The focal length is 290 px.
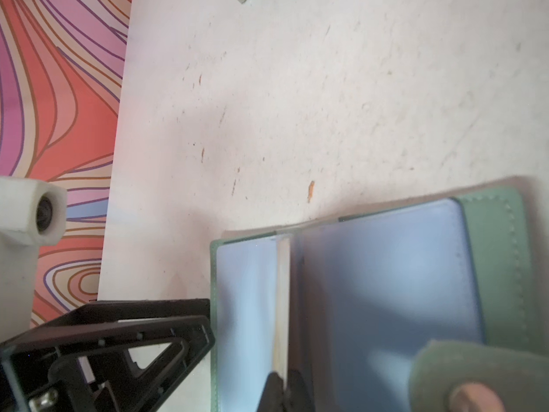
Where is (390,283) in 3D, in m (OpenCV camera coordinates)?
(0.037, 0.024, 0.093)

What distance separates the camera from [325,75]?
14.0cm

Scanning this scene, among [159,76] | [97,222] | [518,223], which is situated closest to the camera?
[518,223]

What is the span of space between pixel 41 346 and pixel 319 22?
18.3 centimetres

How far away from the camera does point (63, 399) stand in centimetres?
12.3

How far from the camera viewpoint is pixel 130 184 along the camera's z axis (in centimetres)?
38.9

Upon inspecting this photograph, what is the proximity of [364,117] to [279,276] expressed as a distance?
0.072m

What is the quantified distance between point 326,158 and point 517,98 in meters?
0.069

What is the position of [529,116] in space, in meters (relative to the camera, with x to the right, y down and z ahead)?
(0.069, -0.023, 0.079)

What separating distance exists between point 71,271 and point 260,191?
1.606ft

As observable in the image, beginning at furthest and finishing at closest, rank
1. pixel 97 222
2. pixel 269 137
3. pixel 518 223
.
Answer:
pixel 97 222
pixel 269 137
pixel 518 223

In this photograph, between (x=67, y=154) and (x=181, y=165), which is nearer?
(x=181, y=165)

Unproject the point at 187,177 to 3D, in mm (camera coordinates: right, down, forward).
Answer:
(-74, -23, 253)

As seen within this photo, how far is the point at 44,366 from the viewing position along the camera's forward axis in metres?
0.120

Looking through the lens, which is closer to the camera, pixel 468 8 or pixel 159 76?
pixel 468 8

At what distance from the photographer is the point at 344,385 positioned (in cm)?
10.2

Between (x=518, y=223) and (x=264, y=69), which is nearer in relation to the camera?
(x=518, y=223)

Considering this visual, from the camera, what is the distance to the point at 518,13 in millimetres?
85

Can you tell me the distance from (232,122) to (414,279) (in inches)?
6.08

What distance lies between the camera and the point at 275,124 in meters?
0.165

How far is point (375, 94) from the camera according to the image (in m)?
0.118

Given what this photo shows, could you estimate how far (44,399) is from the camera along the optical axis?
117 millimetres

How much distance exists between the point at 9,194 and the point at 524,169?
0.208 m
